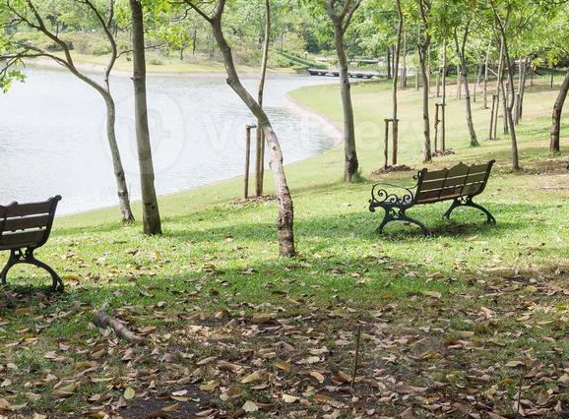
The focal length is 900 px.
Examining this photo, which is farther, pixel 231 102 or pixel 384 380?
pixel 231 102

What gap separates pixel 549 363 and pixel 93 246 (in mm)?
8093

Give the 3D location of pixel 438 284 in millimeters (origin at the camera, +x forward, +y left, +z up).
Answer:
(9357, -1620, -791)

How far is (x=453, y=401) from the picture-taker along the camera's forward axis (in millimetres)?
6046

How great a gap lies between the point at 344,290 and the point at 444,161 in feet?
56.7

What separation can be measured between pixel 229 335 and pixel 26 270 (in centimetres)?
428

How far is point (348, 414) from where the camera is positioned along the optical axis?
5.87m

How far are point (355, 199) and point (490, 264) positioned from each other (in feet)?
26.0

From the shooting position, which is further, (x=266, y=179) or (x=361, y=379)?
(x=266, y=179)

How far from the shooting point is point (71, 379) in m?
6.66

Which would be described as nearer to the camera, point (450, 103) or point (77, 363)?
point (77, 363)

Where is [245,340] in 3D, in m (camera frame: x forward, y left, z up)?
(7.44, 0.30, -1.06)

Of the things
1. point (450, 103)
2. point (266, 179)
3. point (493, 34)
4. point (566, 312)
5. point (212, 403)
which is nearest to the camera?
point (212, 403)

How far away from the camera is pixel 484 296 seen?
8769 mm

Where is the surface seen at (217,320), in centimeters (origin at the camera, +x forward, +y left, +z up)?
(807, 57, -96)

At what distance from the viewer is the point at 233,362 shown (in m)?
6.89

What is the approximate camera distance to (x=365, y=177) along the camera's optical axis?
23021mm

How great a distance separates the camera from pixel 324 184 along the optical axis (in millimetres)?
22559

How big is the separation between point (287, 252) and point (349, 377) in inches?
190

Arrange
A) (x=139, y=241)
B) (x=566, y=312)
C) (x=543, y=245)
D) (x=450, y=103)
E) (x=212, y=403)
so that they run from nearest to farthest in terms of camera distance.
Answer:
(x=212, y=403) < (x=566, y=312) < (x=543, y=245) < (x=139, y=241) < (x=450, y=103)

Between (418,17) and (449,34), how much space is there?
4.90 feet

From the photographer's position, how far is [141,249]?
495 inches

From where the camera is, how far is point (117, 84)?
7396 centimetres
